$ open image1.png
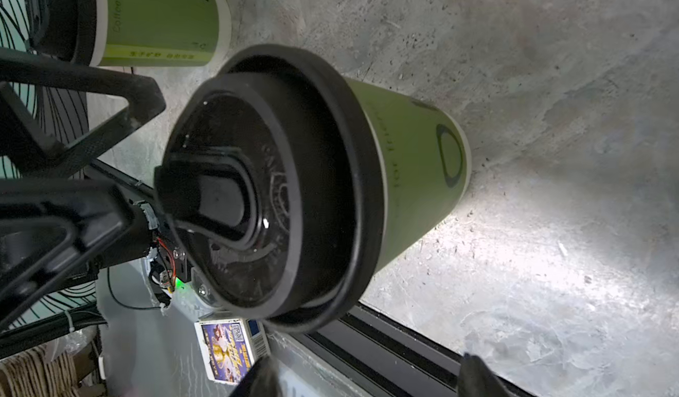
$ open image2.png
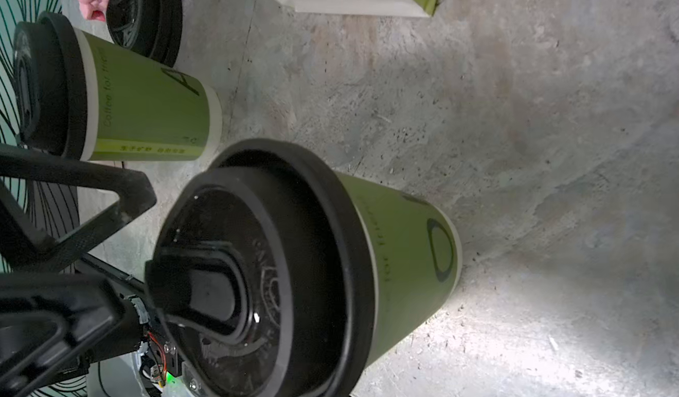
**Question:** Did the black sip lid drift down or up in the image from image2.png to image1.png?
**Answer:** up

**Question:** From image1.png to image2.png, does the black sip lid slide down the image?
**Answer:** yes

